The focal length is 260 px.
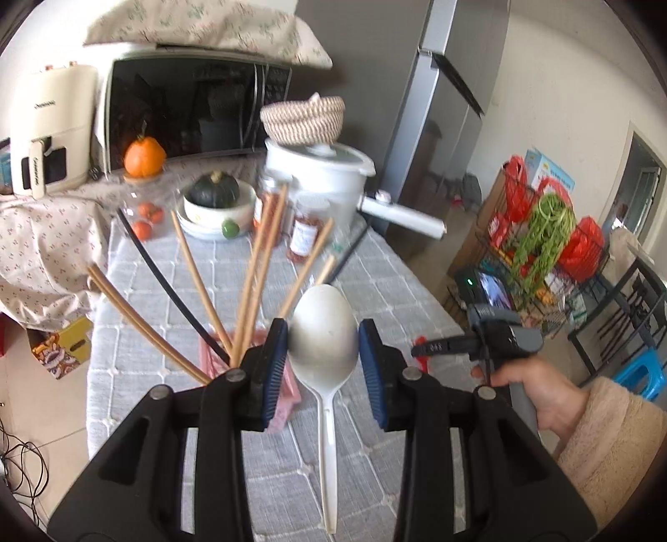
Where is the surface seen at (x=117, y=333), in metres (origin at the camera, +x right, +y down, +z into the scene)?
(-0.278, 0.096, 0.255)

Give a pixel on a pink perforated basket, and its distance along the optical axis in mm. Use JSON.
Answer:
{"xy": [286, 411], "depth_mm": 197}

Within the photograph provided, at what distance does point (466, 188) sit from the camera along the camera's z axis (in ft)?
7.374

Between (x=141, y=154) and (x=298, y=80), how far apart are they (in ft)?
1.717

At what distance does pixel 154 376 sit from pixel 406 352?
1.147ft

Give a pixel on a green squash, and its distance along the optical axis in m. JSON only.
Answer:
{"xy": [217, 200], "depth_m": 0.436}

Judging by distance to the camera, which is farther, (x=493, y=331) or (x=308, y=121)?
(x=308, y=121)

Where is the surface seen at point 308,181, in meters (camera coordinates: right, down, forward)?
(-0.025, -0.145, 0.446)

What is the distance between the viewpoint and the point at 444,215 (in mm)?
1276

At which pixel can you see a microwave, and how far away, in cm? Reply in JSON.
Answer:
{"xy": [188, 113], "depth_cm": 42.5}

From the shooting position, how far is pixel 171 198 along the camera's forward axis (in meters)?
0.453

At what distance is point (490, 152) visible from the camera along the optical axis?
2138mm

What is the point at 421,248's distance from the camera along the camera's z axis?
1241 millimetres

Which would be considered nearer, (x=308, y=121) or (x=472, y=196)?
(x=308, y=121)

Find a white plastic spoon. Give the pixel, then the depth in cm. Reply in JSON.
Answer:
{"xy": [324, 350], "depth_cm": 11.2}

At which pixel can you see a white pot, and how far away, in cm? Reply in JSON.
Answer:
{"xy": [321, 175], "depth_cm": 44.0}

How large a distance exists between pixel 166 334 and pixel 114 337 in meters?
0.083

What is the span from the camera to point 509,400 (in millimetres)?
170

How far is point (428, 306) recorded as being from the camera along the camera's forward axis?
455mm

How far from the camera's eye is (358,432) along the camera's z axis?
247mm

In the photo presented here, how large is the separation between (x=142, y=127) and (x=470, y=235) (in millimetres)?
1262

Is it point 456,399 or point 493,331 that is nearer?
point 456,399
